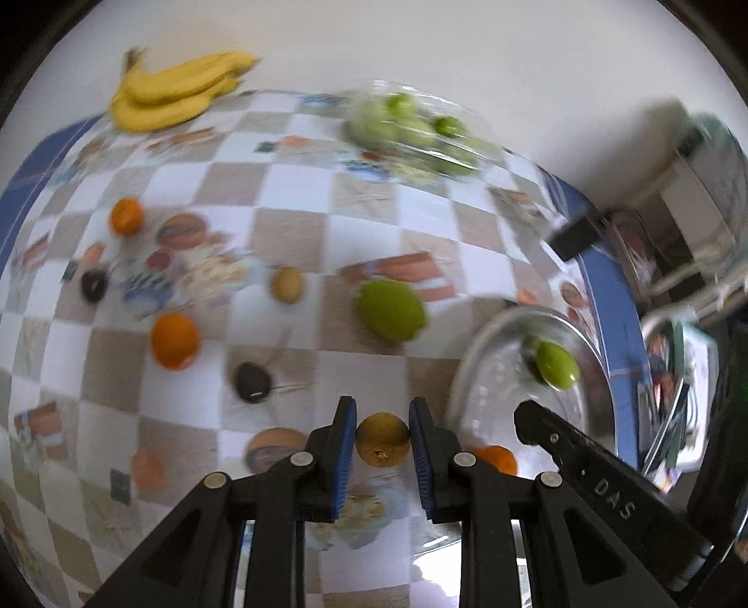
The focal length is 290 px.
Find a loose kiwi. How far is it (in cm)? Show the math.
Position in the image: (286, 284)
Endpoints: (287, 266), (287, 304)
Size in the image = 304 - 266 = 38 px
Real size: about 2.6 cm
Distance = focal length * real size / size in the image = 290 * 2.6 / 38 = 19.8 cm
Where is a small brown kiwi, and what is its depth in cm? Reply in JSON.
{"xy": [382, 440], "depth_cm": 11.5}
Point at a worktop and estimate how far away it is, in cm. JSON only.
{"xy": [290, 197], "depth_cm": 23.5}
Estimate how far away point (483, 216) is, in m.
0.307
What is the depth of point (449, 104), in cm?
30.9
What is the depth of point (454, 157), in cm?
27.6
